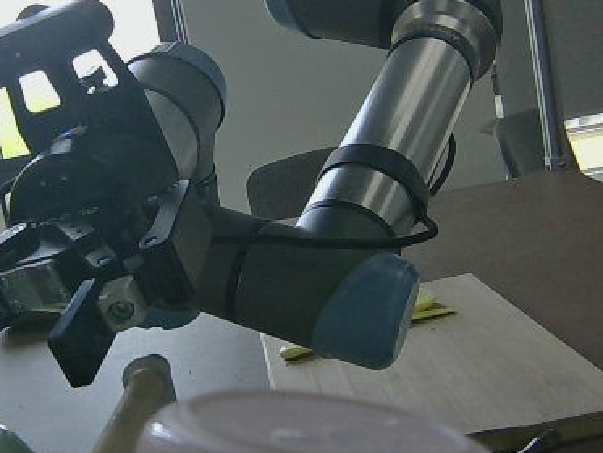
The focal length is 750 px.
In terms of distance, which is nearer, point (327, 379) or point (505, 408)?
point (505, 408)

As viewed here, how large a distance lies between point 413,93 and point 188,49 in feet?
0.564

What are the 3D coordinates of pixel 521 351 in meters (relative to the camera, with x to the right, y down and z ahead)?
(0.173, 0.099, 0.625)

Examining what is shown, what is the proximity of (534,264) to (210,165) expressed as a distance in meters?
0.519

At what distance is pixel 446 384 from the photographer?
1.943 feet

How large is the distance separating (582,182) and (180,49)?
91.0cm

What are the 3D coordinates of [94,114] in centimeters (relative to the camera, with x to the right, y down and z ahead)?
(-10.6, -5.7, 37.4)

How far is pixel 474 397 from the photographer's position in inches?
22.27

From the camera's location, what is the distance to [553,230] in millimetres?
1001

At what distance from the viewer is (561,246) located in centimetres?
92.7

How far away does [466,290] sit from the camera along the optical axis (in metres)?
0.790

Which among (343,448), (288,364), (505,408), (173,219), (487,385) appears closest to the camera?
(343,448)

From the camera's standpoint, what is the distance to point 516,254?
0.930 m

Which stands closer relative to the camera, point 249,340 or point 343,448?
point 343,448

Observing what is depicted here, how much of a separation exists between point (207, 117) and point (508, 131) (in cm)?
147.5

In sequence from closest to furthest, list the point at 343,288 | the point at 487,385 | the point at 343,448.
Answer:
the point at 343,448 < the point at 343,288 < the point at 487,385

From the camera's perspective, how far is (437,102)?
560 millimetres

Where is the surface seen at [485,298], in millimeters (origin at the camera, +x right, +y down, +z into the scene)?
(178, 70, 760)

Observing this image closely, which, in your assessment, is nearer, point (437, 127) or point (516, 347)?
point (437, 127)

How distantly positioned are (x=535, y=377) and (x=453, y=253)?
0.405m

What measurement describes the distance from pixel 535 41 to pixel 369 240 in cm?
103.5

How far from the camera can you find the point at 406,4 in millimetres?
646

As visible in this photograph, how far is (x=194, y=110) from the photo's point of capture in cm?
45.1
